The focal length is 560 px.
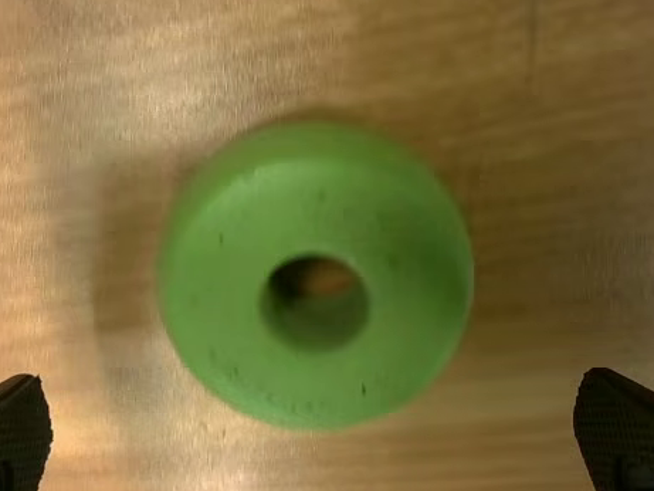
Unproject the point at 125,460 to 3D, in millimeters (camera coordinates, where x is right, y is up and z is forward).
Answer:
(-44, -47, 122)

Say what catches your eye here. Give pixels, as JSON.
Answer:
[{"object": "green ring", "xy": [397, 251]}]

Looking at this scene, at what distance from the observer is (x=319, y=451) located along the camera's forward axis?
0.400 ft

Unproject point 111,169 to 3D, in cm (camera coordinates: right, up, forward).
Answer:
(-3.9, 1.4, 9.7)

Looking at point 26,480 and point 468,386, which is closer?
point 26,480

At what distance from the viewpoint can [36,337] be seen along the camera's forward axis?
4.32 inches

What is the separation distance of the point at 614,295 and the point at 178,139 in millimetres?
88

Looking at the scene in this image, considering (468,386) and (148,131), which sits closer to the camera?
(148,131)

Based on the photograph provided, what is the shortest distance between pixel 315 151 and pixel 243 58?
0.92 inches

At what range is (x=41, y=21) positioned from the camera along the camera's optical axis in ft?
0.287

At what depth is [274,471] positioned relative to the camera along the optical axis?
12.4 centimetres

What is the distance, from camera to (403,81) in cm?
9.3

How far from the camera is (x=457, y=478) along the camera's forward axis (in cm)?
12.6

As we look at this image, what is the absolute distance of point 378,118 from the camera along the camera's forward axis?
3.76 inches

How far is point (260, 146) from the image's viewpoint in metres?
0.084

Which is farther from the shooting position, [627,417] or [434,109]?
[434,109]
